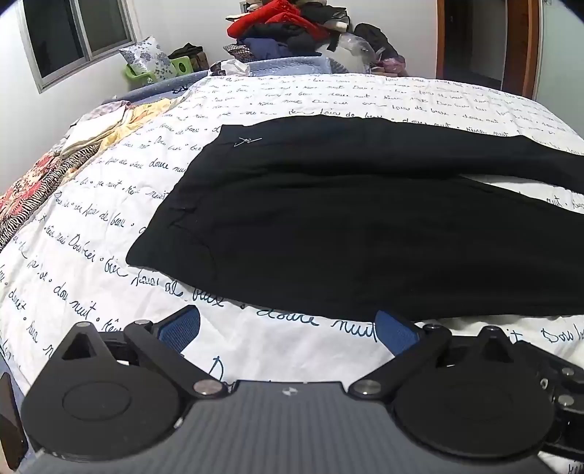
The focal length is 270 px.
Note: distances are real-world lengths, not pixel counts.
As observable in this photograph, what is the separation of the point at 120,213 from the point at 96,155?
1.137 ft

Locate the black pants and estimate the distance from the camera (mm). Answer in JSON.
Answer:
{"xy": [328, 226], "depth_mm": 269}

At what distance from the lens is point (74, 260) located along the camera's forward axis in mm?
287

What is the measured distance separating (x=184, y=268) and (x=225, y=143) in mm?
259

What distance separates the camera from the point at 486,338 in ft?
0.258

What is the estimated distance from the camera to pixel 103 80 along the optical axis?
1654mm

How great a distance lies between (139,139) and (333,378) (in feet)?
2.079

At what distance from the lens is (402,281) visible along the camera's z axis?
21.4cm

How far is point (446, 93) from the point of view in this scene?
0.530 m

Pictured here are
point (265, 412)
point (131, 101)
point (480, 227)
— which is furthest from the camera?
point (131, 101)

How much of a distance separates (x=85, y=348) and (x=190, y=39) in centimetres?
322.6

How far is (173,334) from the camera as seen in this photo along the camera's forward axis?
0.107m

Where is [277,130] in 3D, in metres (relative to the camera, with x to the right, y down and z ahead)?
(-0.018, -0.193, 0.429)

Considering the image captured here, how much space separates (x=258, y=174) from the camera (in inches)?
13.65

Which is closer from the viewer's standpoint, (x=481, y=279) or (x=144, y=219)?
(x=481, y=279)

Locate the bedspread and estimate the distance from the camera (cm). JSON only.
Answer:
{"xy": [255, 350], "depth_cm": 19.3}

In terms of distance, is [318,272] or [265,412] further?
[318,272]

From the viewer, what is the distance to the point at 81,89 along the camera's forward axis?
1494mm

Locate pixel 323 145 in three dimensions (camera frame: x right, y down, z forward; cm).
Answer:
(5.2, -14.6, 37.7)
